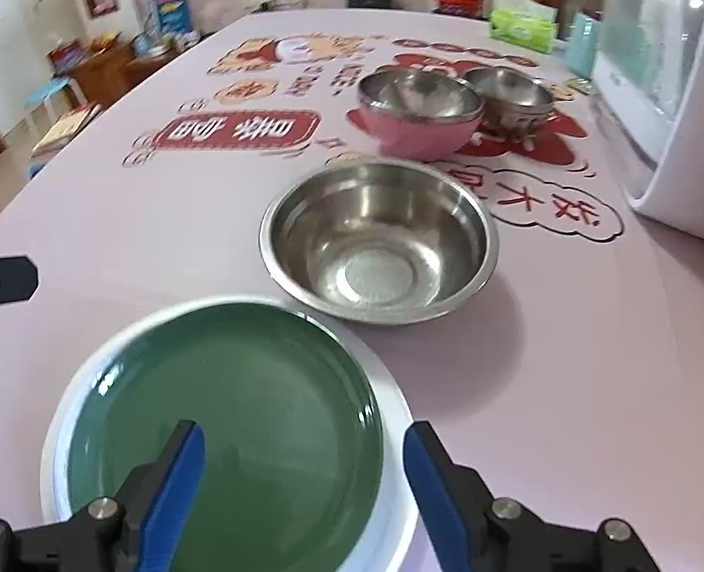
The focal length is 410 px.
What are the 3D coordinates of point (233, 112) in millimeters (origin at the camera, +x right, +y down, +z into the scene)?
(-148, -229, 482)

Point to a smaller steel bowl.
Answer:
(512, 97)

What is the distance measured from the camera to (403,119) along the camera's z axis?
1.077 feet

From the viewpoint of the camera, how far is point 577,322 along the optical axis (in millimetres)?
266

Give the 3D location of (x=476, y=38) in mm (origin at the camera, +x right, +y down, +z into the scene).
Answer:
(269, -510, 699)

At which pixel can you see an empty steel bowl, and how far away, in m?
(379, 243), 0.310 m

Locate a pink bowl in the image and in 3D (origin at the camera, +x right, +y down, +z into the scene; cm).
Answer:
(415,130), at (5.8, -13.5, 33.5)

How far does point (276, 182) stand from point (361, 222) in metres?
0.111

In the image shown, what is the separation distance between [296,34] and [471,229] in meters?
0.680

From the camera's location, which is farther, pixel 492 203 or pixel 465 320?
pixel 492 203

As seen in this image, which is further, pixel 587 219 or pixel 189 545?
pixel 587 219

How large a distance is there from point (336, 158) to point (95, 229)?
0.255 meters

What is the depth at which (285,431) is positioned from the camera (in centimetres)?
18.6

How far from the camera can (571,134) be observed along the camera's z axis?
17.44 inches

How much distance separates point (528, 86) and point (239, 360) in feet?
1.453

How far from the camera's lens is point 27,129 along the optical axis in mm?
2483

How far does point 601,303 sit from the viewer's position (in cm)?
27.7

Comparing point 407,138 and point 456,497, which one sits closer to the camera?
point 456,497

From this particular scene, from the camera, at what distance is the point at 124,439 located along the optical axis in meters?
0.185

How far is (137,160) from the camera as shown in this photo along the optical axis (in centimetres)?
42.8

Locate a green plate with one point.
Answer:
(249, 410)
